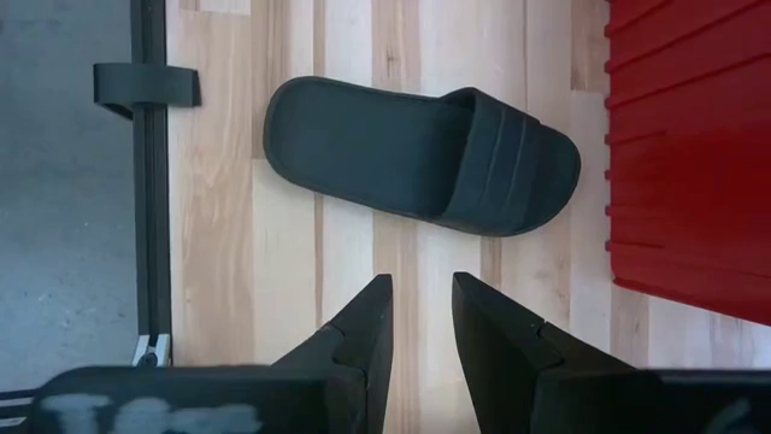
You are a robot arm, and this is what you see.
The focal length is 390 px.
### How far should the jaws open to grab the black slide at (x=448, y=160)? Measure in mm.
about 87mm

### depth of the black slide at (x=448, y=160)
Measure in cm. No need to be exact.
about 27cm

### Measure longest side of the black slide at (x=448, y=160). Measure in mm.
about 238mm

